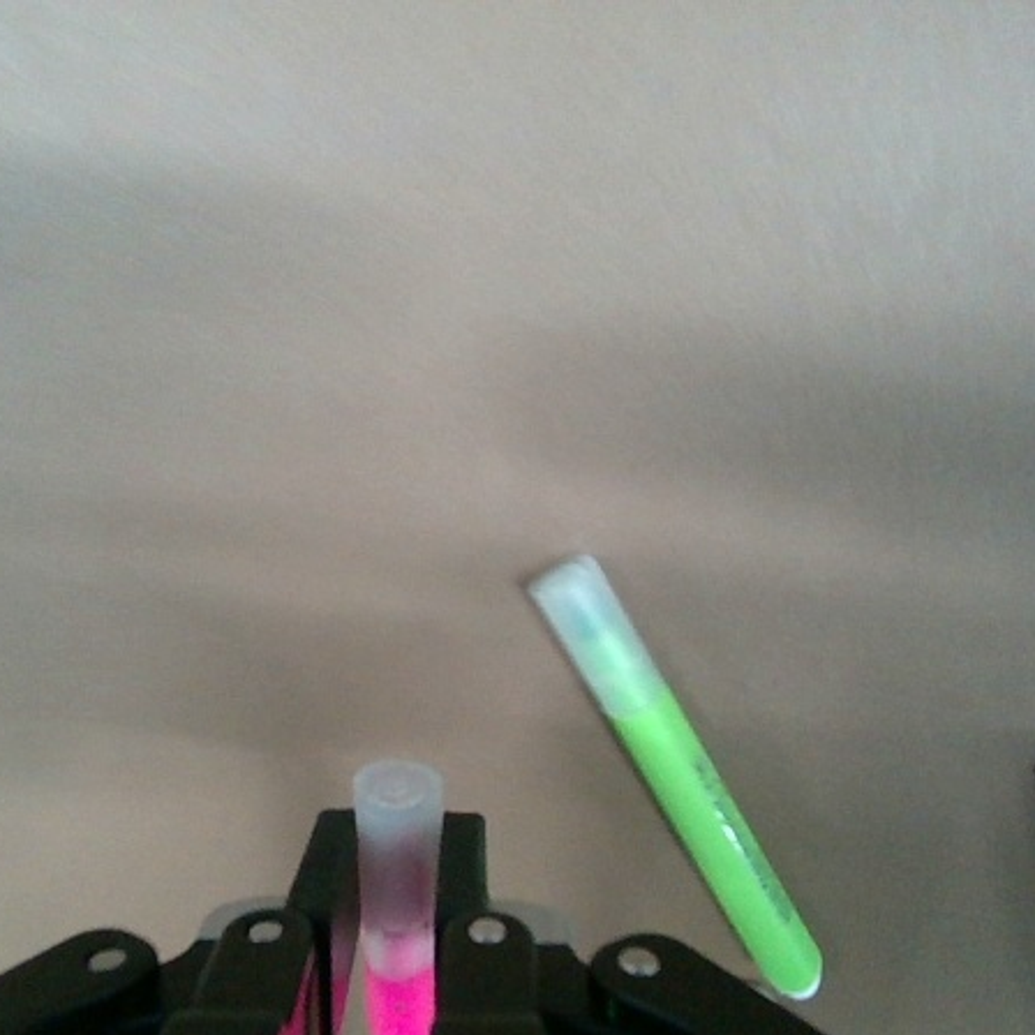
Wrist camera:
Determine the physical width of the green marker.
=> around 1.6 centimetres
